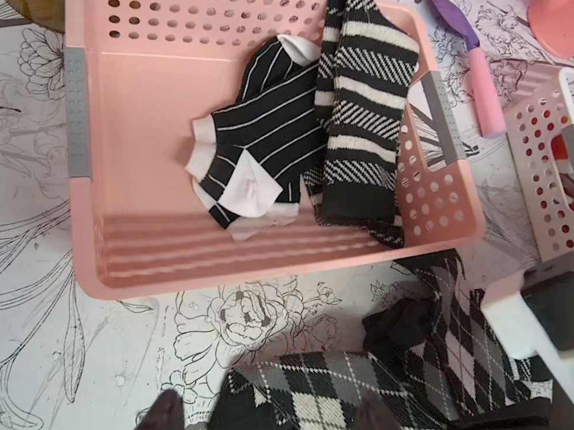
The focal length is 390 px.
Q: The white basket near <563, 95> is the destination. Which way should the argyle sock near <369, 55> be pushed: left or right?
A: Right.
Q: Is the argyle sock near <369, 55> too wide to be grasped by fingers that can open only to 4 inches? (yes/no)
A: No.
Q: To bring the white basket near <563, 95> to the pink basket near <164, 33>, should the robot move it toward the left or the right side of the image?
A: Left.
